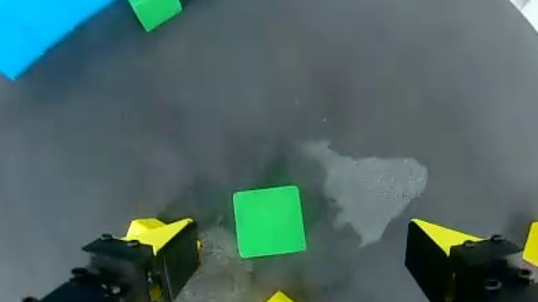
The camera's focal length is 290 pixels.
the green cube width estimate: 30 millimetres
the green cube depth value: 118 millimetres
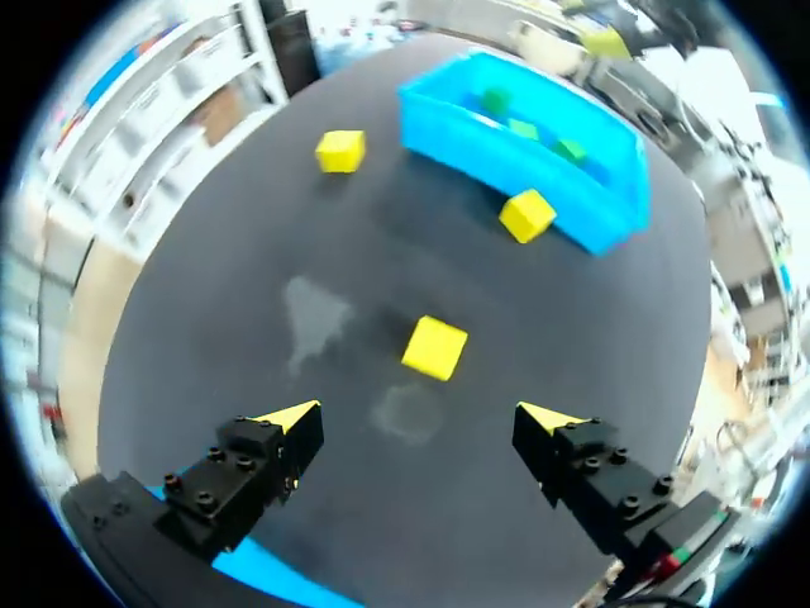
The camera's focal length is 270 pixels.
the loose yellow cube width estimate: 33 millimetres
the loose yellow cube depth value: 159 millimetres
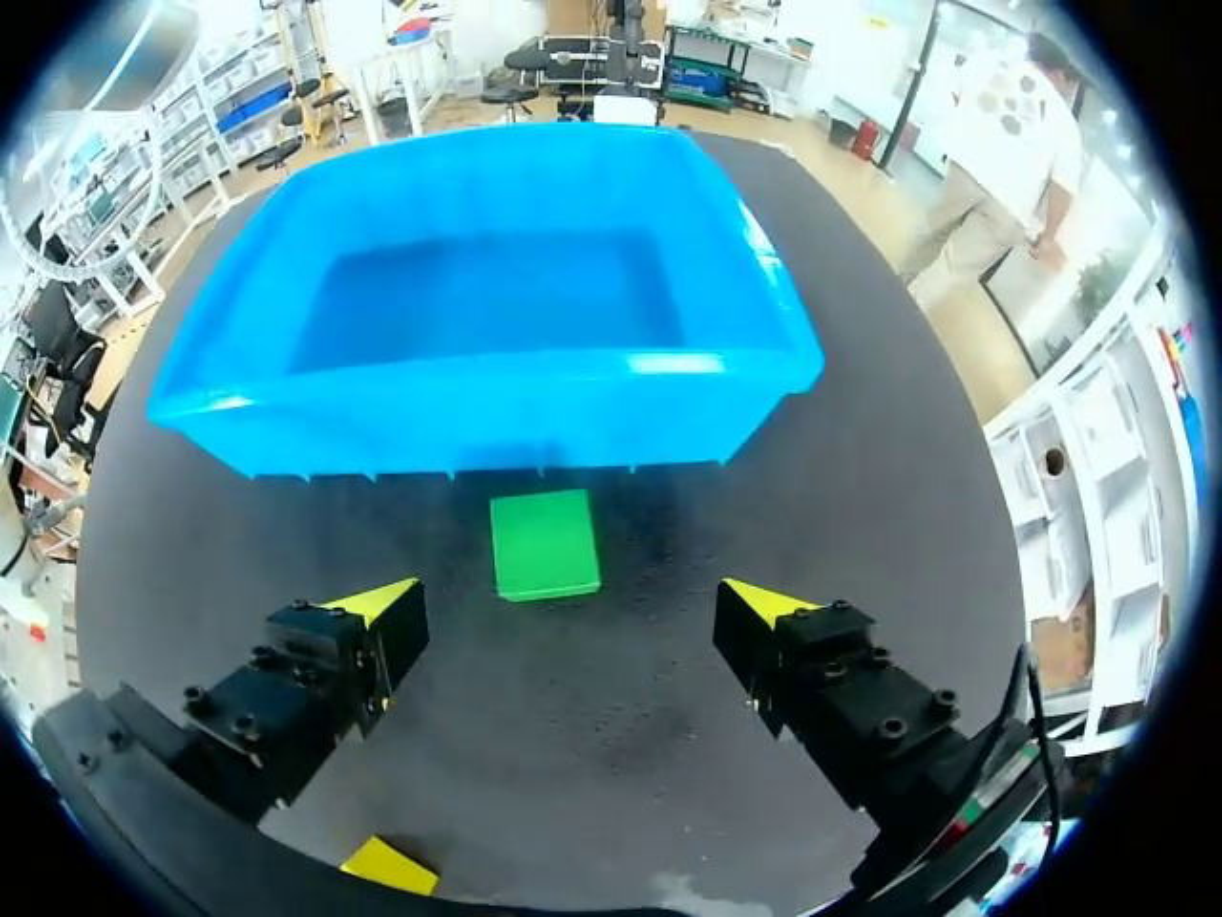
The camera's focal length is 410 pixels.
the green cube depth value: 115 millimetres
